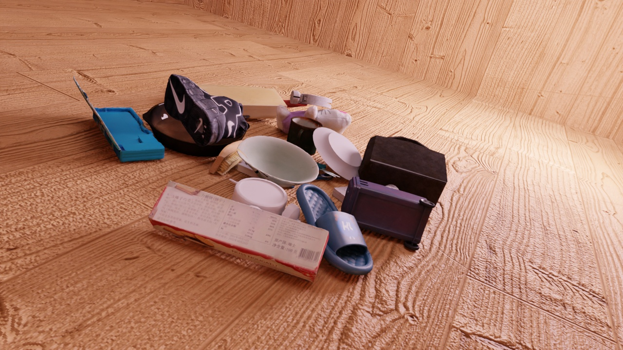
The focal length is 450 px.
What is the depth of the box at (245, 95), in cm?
136.5
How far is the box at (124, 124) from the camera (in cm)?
95.9
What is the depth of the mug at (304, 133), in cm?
114.7
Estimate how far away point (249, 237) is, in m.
0.674
